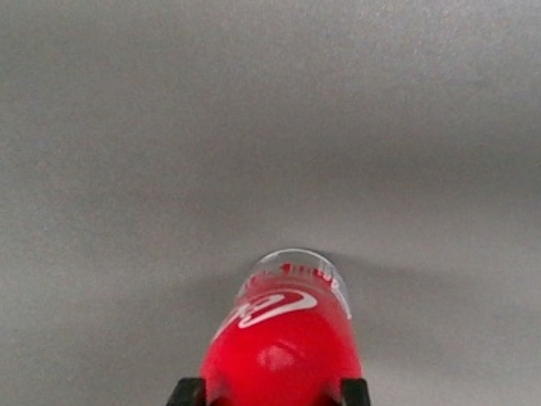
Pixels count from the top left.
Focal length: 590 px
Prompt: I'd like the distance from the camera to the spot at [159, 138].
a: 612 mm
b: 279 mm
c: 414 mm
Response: b

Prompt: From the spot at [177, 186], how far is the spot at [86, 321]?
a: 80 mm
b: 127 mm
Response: a

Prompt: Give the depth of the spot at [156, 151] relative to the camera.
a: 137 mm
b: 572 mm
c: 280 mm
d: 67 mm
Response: c

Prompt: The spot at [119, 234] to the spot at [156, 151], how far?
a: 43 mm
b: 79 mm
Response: a

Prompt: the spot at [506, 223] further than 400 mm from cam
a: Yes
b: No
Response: b

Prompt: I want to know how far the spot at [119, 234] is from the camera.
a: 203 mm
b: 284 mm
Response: b

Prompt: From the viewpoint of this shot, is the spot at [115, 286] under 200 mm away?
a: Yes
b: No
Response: b

